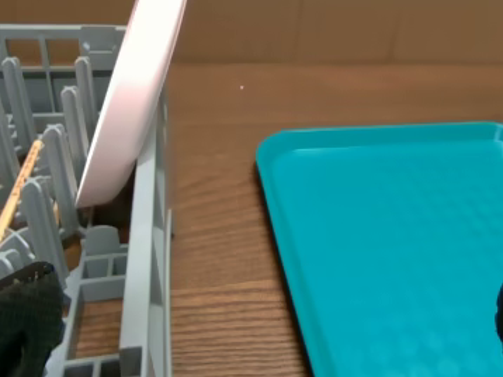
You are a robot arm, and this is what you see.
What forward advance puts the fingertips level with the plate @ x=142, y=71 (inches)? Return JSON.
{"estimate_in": 5.2}
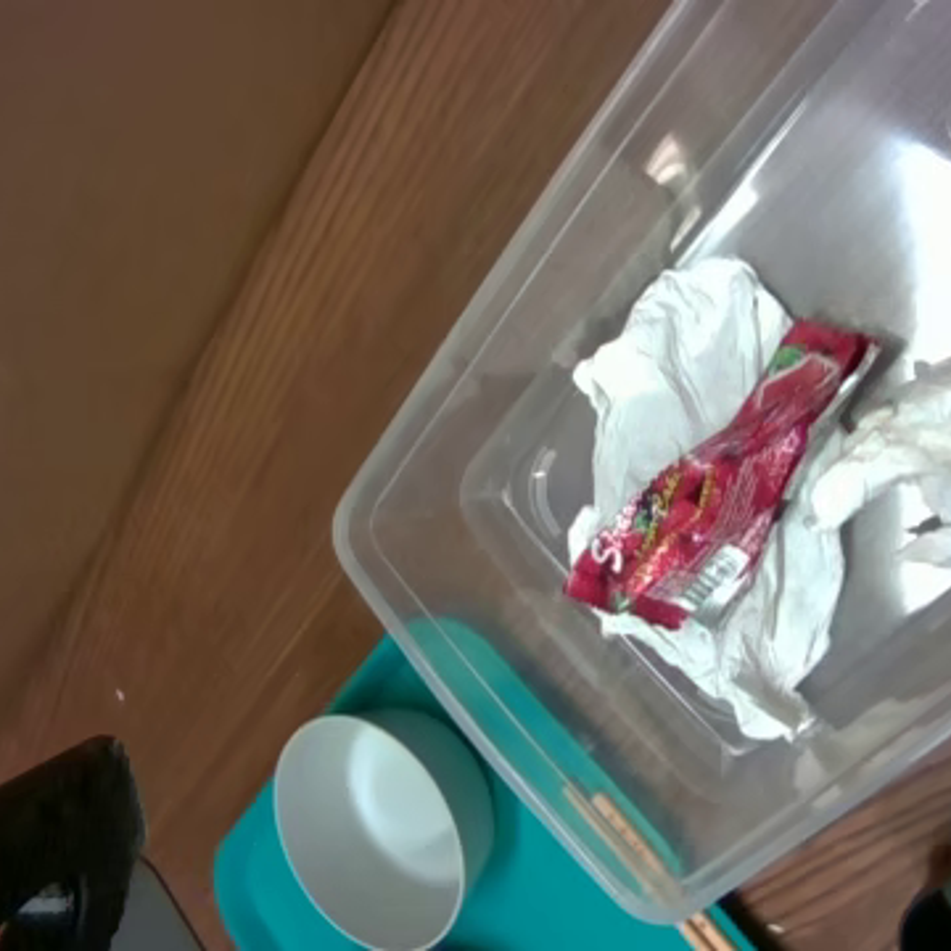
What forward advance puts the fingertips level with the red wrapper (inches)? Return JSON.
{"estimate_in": 8.1}
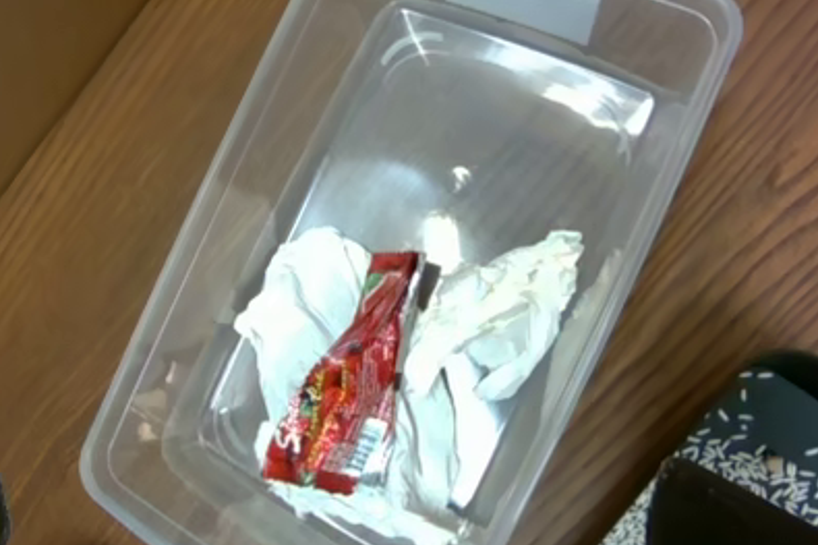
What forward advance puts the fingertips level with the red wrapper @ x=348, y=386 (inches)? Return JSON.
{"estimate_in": 8.3}
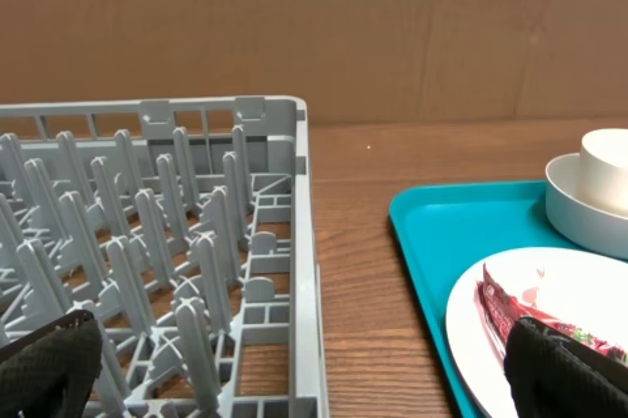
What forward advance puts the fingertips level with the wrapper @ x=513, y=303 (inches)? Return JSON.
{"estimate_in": 5.8}
